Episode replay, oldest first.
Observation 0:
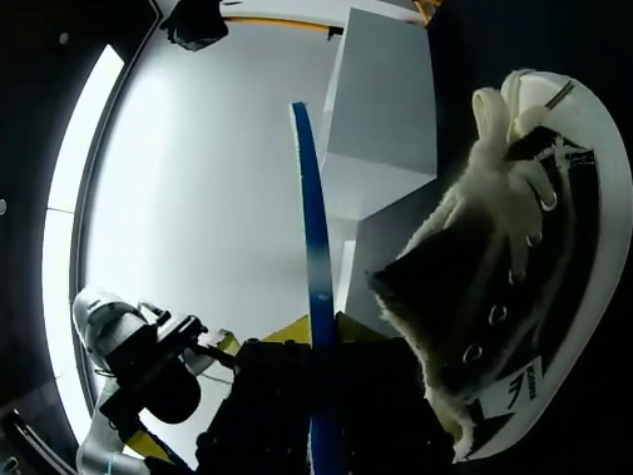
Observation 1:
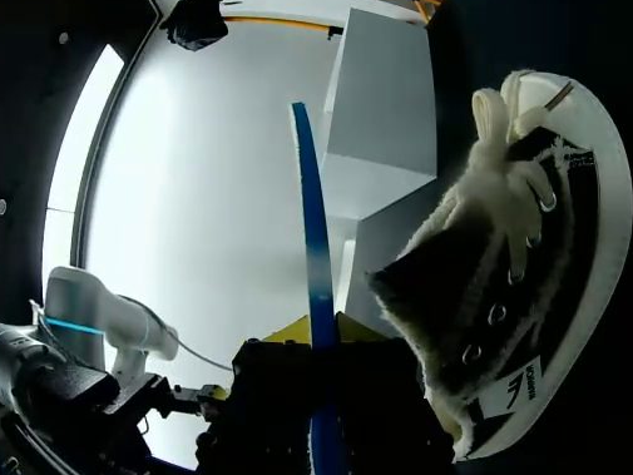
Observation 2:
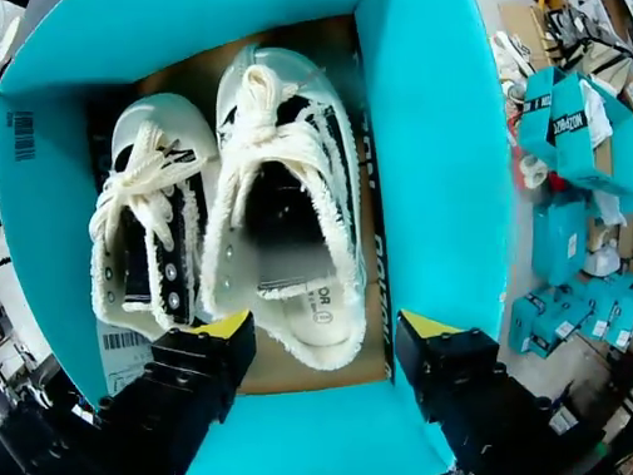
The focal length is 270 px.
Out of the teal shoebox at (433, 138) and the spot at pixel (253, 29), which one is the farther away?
spot at pixel (253, 29)
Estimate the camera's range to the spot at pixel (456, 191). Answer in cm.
10.4
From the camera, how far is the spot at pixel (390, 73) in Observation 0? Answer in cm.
30.3
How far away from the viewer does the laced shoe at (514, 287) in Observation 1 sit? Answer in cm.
8.1
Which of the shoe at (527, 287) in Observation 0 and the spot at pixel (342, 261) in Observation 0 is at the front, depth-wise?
shoe at (527, 287) in Observation 0
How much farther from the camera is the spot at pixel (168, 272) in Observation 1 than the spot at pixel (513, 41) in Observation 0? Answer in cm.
136.5
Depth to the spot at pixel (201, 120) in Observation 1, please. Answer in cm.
152.3
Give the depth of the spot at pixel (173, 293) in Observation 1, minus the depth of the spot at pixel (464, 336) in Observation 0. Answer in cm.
142.0
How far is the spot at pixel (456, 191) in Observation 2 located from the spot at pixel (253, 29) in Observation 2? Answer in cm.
20.4
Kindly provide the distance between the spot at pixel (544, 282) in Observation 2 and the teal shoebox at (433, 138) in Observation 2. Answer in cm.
157.8
